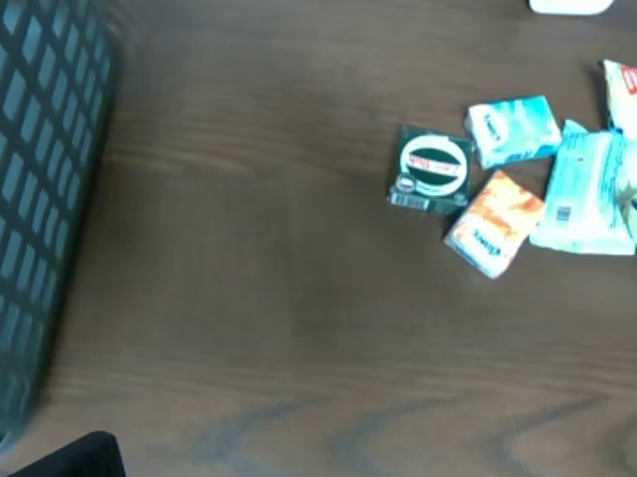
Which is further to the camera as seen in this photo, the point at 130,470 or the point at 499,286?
the point at 499,286

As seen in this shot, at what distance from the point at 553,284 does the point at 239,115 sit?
0.995 ft

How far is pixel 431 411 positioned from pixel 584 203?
0.21 metres

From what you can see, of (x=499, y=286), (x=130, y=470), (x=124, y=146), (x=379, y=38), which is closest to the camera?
(x=130, y=470)

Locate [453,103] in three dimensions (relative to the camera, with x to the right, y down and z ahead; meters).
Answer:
(0.124, -0.124, 0.526)

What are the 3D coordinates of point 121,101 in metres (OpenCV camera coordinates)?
(-0.164, -0.116, 0.526)

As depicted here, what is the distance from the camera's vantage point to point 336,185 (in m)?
0.50

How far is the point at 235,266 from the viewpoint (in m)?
0.47

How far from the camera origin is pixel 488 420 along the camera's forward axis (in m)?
0.42

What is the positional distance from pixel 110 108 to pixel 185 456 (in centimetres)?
29.3

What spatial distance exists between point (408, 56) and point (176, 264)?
0.923ft

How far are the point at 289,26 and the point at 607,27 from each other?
0.32 metres

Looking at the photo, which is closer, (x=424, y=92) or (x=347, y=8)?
(x=424, y=92)

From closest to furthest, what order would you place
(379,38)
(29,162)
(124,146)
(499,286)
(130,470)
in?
(29,162) < (130,470) < (499,286) < (124,146) < (379,38)

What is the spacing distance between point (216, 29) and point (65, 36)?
19.0cm

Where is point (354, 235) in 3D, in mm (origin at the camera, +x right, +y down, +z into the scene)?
(31, -2, 478)

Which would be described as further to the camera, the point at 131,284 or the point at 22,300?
the point at 131,284

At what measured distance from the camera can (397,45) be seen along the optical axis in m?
0.55

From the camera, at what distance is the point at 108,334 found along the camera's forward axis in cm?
45.1

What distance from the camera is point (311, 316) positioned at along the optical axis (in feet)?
1.49

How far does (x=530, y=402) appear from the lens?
0.43m

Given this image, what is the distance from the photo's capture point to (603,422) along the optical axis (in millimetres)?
420

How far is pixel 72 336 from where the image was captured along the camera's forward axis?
0.45 m
